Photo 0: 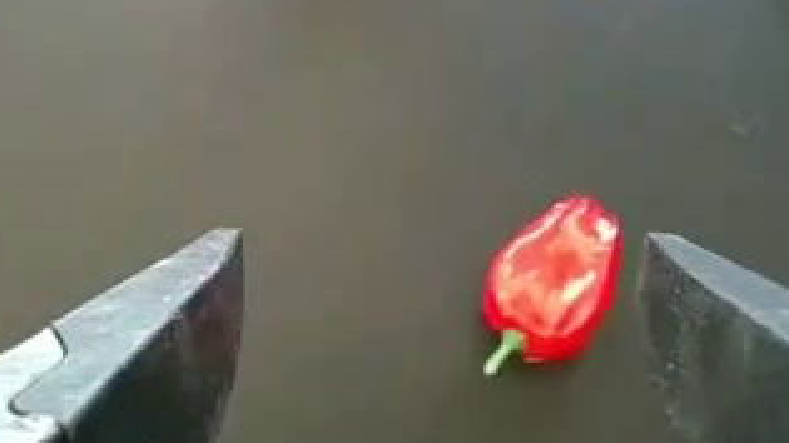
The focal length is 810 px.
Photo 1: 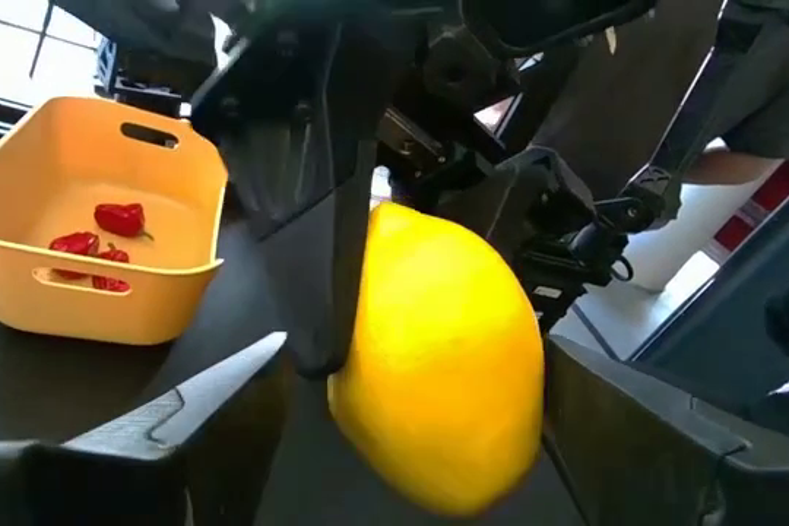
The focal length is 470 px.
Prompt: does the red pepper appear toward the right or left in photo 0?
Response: Right

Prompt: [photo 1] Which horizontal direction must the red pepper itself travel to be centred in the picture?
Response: Right

